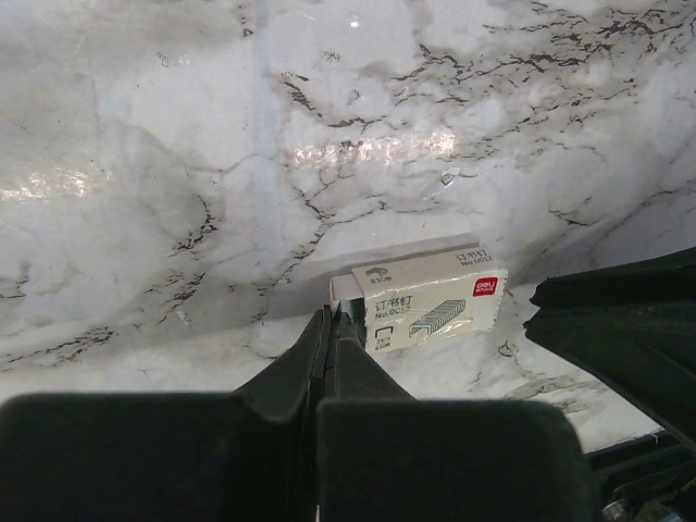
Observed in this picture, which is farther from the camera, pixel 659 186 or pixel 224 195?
pixel 659 186

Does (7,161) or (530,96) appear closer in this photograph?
(7,161)

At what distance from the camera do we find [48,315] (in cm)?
12.9

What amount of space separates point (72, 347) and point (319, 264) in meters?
0.084

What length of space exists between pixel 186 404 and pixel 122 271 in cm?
11.1

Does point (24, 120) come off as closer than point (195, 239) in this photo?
Yes

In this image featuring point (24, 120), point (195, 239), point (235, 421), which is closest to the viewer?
point (235, 421)

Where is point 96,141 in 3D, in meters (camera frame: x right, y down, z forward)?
(-0.065, -0.032, 0.108)

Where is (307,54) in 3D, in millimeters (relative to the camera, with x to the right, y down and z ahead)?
(-12, -56, 113)

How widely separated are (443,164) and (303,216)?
1.95 inches

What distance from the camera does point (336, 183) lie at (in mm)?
134

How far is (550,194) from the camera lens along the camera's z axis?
162 mm

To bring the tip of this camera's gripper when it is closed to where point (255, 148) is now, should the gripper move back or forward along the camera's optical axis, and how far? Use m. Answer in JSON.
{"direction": "back", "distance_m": 0.028}

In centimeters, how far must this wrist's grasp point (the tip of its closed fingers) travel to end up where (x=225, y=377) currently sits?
5.0

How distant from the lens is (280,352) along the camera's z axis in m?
0.164

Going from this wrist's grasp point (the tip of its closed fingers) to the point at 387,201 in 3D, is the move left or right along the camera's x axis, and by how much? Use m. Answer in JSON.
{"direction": "right", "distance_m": 0.019}

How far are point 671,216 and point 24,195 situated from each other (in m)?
0.244

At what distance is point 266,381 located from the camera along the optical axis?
3.33 inches

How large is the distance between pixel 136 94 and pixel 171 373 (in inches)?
3.78

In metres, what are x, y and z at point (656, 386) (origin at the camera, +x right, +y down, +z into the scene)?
(0.108, 0.043, 0.149)

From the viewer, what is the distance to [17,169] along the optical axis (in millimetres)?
106

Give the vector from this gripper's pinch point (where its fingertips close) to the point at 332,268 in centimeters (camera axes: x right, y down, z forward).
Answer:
(0.0, -1.8, 0.1)

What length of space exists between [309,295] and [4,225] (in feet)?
0.296

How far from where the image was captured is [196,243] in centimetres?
13.1

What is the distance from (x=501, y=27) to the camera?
0.124 m

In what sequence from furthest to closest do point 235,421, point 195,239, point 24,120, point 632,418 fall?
point 632,418
point 195,239
point 24,120
point 235,421

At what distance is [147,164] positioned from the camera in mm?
115
